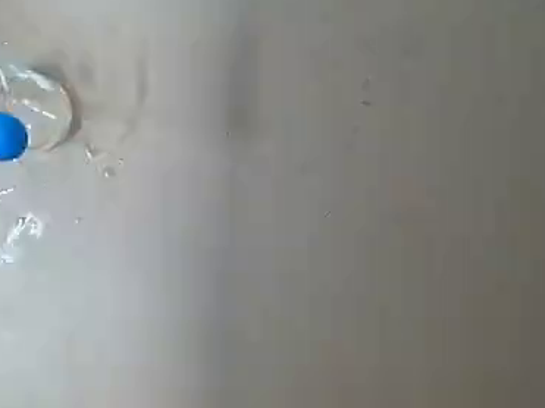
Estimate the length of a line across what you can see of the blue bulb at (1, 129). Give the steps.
True span ≈ 3.6 cm
Opposite edges: (1, 112), (1, 160)
Span in pixels = 160 - 112 = 48 px
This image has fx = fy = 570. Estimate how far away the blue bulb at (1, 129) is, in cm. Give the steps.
Distance = focal length * true span / span in pixels = 570 * 3.6 / 48 = 42.8 cm
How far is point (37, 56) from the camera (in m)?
0.590
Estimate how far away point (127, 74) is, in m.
0.585
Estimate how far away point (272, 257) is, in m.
0.598
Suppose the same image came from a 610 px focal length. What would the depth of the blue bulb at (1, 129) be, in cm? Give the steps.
Distance = focal length * true span / span in pixels = 610 * 3.6 / 48 = 45.8 cm
